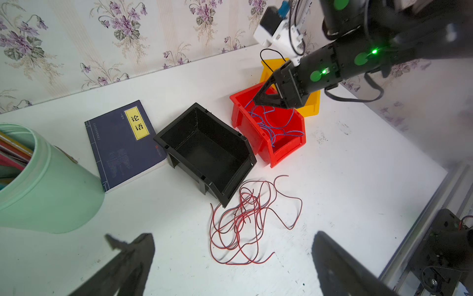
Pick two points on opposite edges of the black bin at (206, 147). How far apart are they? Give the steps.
True size: about 18.4 cm
Opposite edges: (167, 125), (243, 179)
Size in pixels = sqrt((243 - 167)^2 + (179 - 125)^2) = 93 px
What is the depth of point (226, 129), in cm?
34.8
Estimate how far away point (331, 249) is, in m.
0.08
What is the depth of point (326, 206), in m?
0.38
